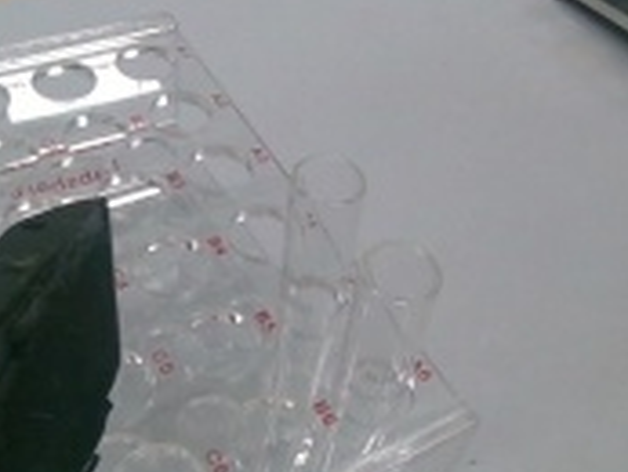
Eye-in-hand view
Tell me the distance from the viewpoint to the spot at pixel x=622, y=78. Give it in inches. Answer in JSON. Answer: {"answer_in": 14.9}
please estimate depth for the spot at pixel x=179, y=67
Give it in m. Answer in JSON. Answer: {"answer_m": 0.228}
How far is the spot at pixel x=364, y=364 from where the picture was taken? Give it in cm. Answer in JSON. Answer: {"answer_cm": 16.8}
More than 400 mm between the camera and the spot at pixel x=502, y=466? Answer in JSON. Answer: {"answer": false}
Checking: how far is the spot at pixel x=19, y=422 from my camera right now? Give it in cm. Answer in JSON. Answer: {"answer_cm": 6.9}
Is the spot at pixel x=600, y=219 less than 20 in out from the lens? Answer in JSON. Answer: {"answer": true}
